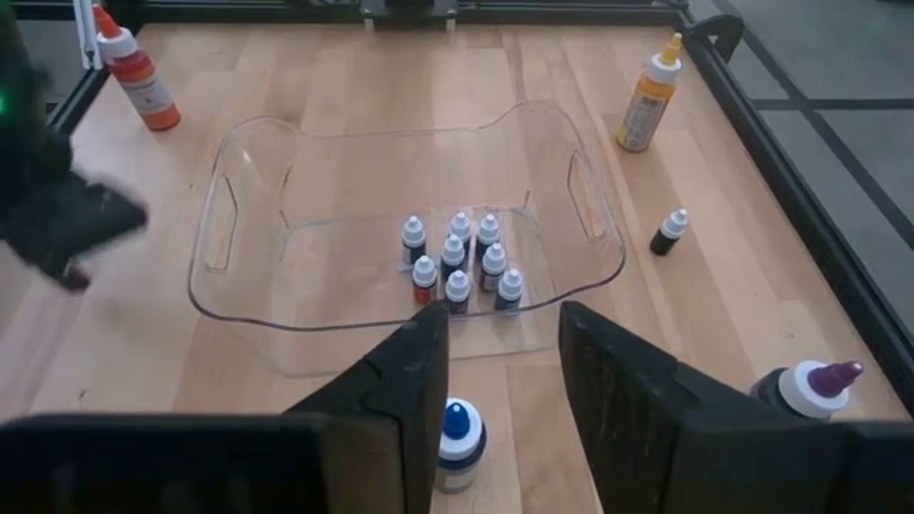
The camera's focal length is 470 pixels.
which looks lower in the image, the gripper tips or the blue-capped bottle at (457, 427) In the image, the blue-capped bottle at (457, 427) appears lower than the gripper tips.
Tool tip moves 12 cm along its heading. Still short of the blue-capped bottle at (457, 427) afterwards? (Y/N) N
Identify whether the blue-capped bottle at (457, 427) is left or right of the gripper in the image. Left, as far as I can tell.
